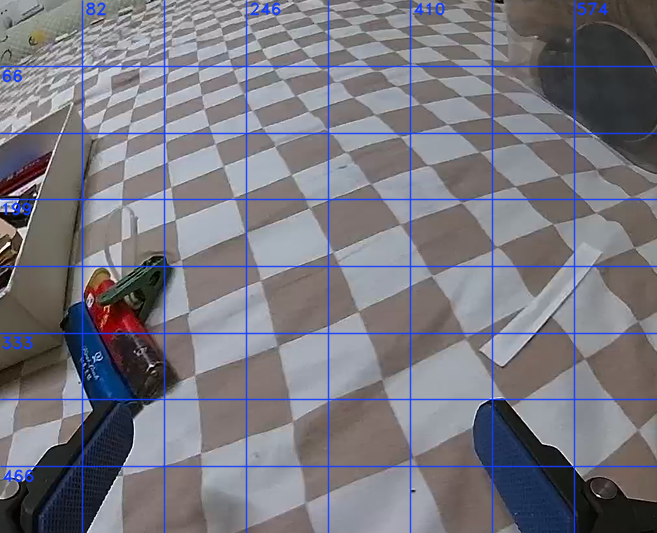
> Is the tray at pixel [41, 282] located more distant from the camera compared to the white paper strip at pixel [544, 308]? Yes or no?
yes
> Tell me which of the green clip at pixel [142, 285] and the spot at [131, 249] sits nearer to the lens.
the green clip at pixel [142, 285]
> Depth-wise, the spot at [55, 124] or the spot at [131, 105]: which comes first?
the spot at [55, 124]
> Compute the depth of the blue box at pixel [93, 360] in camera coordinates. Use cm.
17.0 cm
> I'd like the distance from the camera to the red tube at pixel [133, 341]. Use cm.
16.7 cm
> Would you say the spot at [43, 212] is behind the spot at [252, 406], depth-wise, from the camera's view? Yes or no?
yes
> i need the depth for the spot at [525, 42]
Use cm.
30.3 cm
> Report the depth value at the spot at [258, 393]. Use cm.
15.7 cm
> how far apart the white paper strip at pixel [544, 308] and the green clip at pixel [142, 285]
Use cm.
19.3 cm
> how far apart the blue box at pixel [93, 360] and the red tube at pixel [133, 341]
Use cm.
2.8 cm
